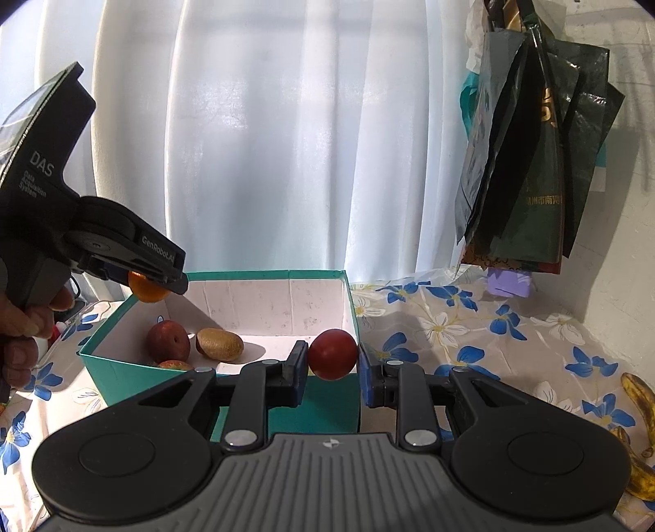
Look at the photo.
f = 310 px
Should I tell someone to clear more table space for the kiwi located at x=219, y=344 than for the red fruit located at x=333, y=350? yes
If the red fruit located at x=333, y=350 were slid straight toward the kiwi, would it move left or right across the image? left
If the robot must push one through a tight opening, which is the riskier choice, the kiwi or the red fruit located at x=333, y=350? the kiwi
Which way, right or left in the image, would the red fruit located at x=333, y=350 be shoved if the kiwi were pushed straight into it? right
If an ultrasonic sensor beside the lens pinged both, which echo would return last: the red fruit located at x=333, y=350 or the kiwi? the kiwi
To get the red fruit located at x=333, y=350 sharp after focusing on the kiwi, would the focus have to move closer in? yes
